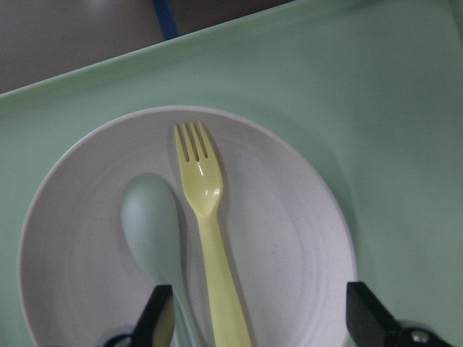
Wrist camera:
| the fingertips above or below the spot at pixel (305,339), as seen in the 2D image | above |
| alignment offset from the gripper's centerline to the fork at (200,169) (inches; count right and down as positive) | (-1.3, -2.2) |
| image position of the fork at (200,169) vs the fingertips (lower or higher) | higher |
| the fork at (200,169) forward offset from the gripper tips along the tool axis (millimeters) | 50 |
